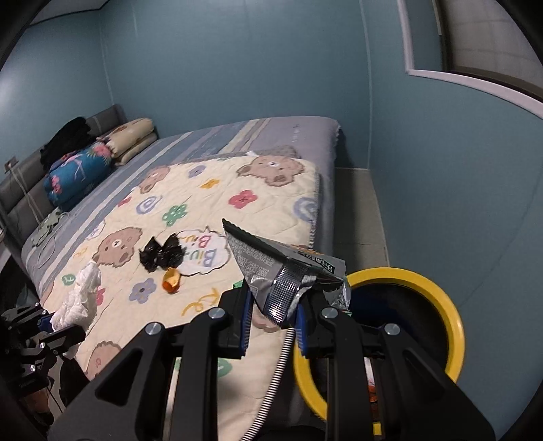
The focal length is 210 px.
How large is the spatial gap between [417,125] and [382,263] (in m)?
0.68

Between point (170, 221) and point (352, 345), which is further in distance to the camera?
point (170, 221)

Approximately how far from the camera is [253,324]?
30.7 centimetres

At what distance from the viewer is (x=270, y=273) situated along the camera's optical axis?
0.329 feet

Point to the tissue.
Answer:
[83, 295]

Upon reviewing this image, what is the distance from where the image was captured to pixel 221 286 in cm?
38.1

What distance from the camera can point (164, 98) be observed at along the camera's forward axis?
63.51 inches

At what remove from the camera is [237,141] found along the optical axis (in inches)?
47.22

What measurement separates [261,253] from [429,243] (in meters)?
0.63

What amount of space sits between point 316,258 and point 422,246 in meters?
0.64

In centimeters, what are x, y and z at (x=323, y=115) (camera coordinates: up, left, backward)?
(82.9, -40.4, -146.9)

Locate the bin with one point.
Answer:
(445,305)

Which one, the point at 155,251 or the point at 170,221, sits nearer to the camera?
the point at 155,251

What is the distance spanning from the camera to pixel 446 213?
406 mm

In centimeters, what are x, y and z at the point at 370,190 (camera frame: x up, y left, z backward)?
(21.9, -72.6, -142.3)

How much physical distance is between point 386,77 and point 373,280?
1.10 m

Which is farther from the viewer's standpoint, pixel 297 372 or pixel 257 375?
pixel 257 375

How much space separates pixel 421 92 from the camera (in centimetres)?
46.1

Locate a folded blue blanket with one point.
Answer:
(78,173)

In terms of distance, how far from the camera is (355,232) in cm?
113.7
